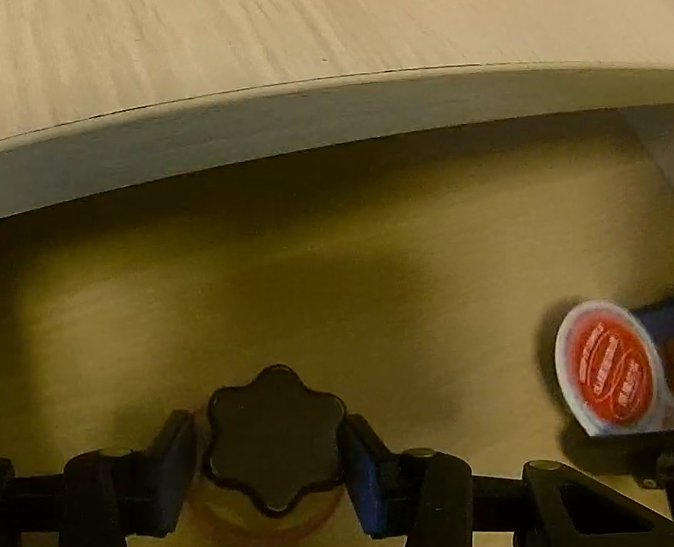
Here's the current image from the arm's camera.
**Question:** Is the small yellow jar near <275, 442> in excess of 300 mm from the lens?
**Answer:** no

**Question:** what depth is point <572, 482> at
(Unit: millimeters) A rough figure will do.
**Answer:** 84 mm

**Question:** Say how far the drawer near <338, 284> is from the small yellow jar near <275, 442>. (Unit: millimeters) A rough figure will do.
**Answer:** 100 mm

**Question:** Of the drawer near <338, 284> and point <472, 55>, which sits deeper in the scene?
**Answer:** the drawer near <338, 284>

